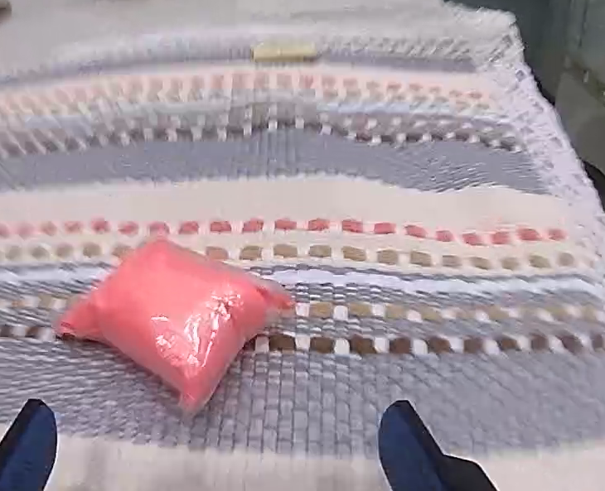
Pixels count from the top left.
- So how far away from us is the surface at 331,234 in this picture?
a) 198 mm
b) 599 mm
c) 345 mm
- a)
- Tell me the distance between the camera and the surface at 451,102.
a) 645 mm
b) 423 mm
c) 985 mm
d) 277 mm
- d)
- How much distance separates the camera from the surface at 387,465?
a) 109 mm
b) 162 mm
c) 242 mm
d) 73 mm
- a)
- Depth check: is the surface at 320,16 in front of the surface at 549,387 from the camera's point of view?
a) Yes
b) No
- b)
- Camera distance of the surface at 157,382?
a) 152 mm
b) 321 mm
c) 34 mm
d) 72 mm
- a)
